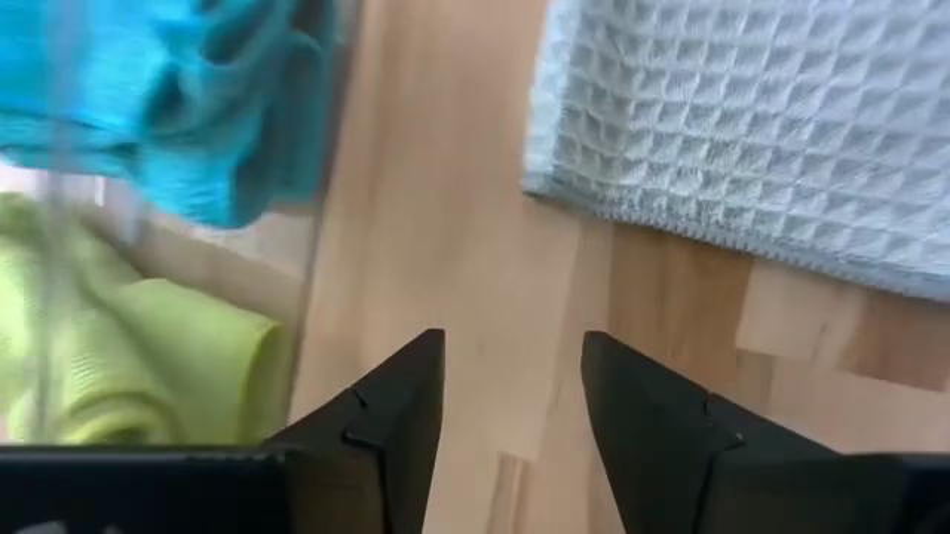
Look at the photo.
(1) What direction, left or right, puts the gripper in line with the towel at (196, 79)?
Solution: left
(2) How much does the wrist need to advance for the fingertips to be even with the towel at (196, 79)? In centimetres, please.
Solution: 3.5
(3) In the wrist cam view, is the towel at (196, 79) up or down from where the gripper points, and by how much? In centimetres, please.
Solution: 6.0 up
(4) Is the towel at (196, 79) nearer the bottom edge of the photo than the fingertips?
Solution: no
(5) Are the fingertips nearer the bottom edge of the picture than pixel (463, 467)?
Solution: no
